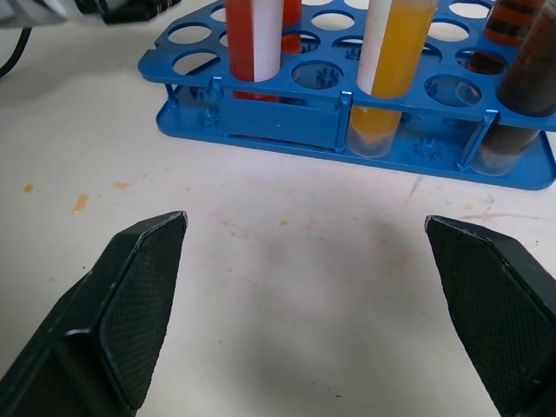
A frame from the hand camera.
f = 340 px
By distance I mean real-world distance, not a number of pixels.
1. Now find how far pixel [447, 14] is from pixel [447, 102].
83 millimeters
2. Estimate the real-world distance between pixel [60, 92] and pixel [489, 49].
299 millimeters
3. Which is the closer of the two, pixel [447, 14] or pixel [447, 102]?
pixel [447, 102]
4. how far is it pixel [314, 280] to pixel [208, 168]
96 millimeters
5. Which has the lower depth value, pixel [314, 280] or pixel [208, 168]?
pixel [314, 280]
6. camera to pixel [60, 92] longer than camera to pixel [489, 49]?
yes
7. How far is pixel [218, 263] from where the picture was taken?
173 millimeters
